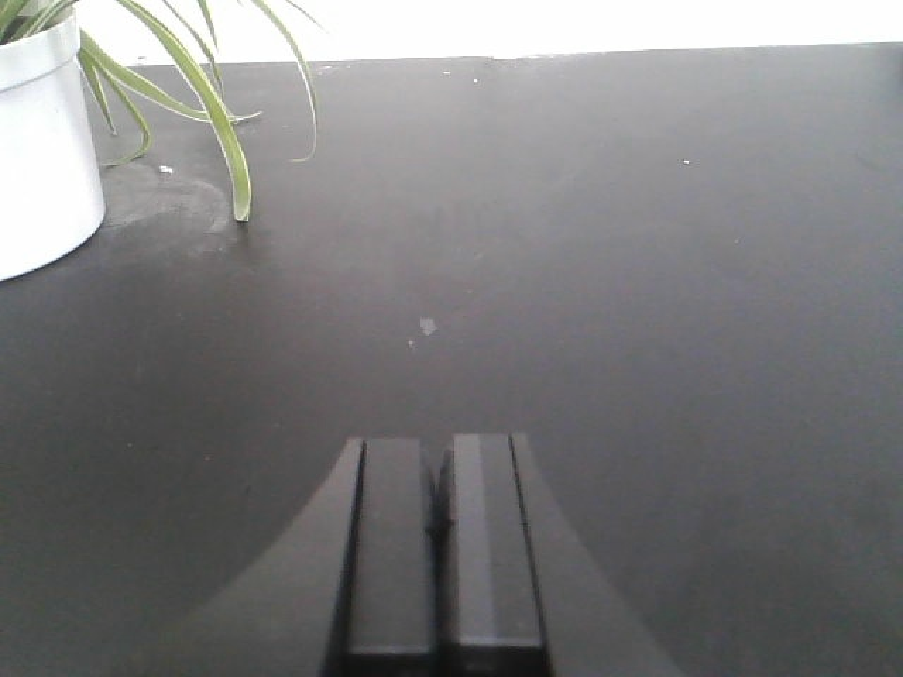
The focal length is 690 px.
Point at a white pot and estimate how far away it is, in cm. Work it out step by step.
Position in the image: (51, 198)
Opposite edges: (52, 28), (52, 260)
Size in the image = 260 − 28 = 232 px
True size ≈ 13.3 cm
Distance = focal length × true size ÷ size in the image = 690 × 13.3 ÷ 232 = 39.6 cm
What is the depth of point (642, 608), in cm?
23.6
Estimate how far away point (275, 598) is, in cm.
7.7
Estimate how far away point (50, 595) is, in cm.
24.6
